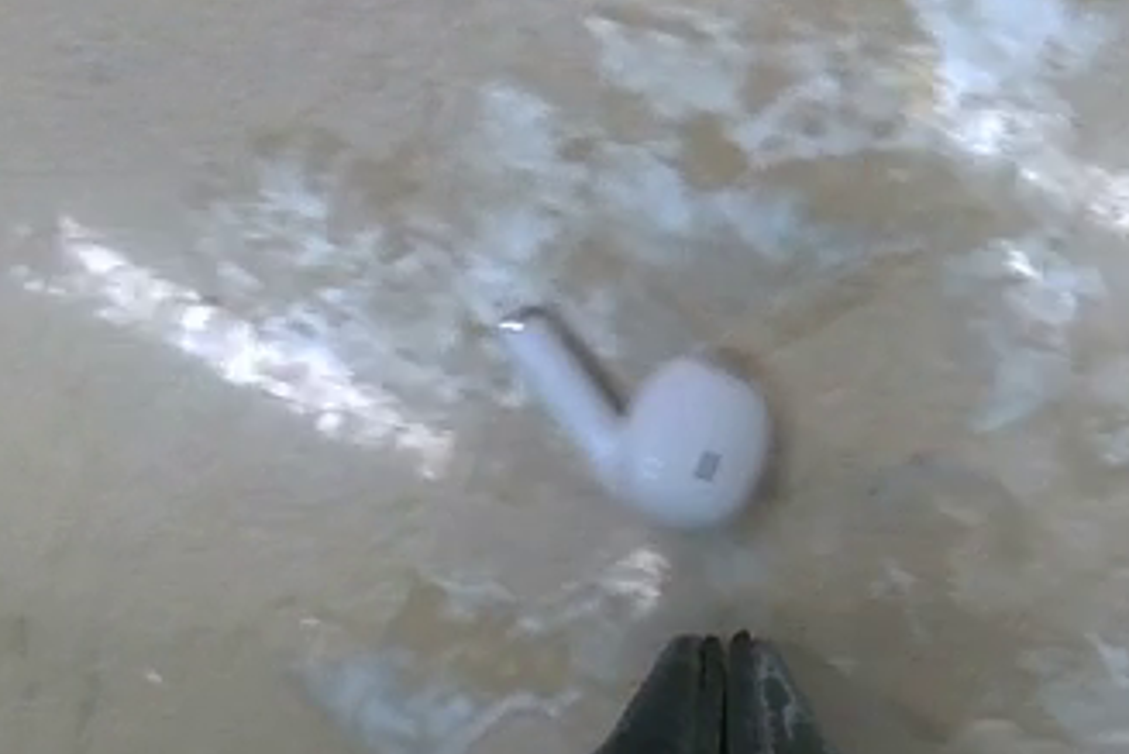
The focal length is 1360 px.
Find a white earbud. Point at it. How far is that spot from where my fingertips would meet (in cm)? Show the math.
Where the fingertips would meet: at (726, 669), depth ≈ 14.9 cm
White earbud: at (686, 449), depth ≈ 14.5 cm
Forward = object depth - fingertip depth = 14.5 - 14.9 = -0.4 cm
Right of the fingertips ≈ -0.4 cm
Down from the fingertips ≈ -2.4 cm
Straight-line distance = sqrt(forward^2 + right^2 + down^2) = sqrt((-0.4)^2 + (-0.4)^2 + (-2.4)^2) = 2.5 cm
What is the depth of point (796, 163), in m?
0.142
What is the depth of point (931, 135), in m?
0.140
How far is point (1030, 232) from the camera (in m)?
0.141
